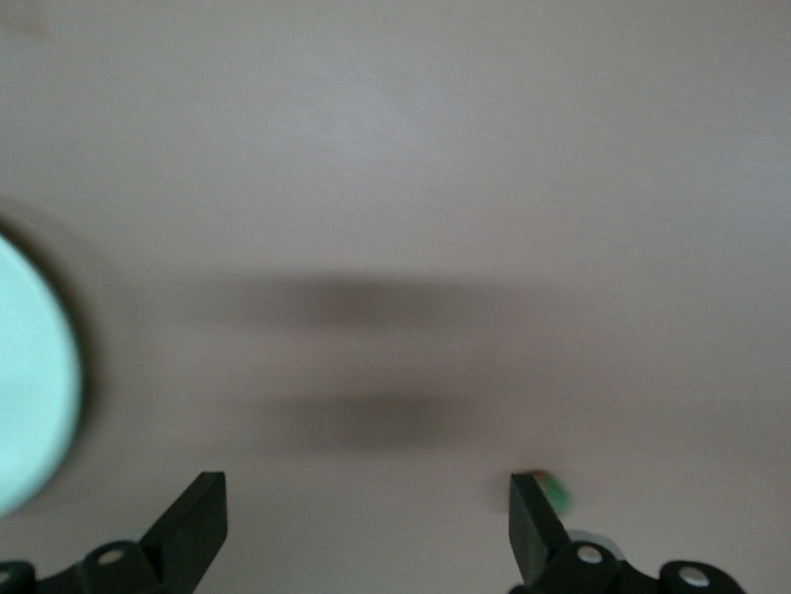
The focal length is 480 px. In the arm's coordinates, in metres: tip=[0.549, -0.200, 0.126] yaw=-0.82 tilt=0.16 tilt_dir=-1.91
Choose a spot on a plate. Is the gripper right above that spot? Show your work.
Plate: pixel (32, 371)
Spot straight below the gripper: (365, 355)
Offset right in the picture ≈ -0.192 m
Offset up in the picture ≈ 0.001 m
Picture right, in the arm's axes = (cos(yaw), sin(yaw)) = (cos(-0.82), sin(-0.82)) = (0.682, -0.731)
Picture up, in the arm's axes = (-sin(yaw), cos(yaw)) = (0.731, 0.682)
Move = offset right × picture right + offset up × picture up = -0.192 × (0.682, -0.731) + 0.001 × (0.731, 0.682) = (-0.130, 0.141) m
Goal = tip + move = (0.549, -0.200) + (-0.130, 0.141) = (0.419, -0.059) m
Distance to move = √((-0.130)² + 0.141²) = 0.192 m
Lined up (within 0.02 m)? 0.192 ≥ 0.02, so no
